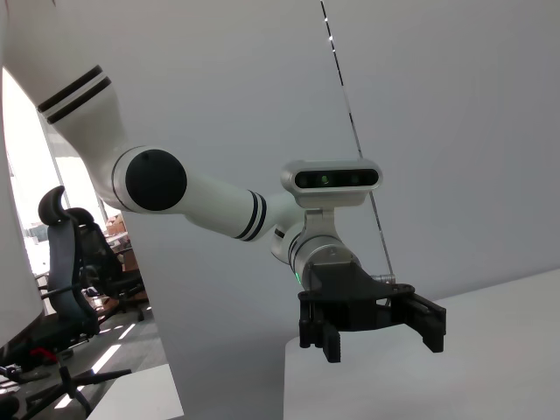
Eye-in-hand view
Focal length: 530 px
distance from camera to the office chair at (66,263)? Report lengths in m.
2.724 m
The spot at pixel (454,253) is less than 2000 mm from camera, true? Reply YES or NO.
YES
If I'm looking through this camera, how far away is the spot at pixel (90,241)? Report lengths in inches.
159.6 in
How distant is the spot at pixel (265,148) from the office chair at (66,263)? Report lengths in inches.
85.9 in
